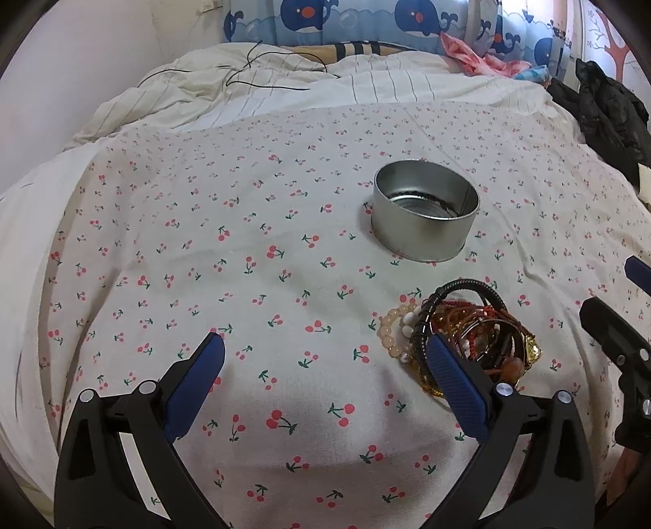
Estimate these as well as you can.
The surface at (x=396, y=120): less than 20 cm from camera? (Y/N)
N

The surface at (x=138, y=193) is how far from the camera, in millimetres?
It's 309 mm away.

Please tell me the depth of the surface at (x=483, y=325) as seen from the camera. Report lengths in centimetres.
I'd estimate 14.3 cm.

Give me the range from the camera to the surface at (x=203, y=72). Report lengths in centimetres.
It's 54.6 cm away.

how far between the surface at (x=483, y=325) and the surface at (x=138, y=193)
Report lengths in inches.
My estimate is 18.3 in.

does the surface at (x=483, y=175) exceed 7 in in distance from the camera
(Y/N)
Y

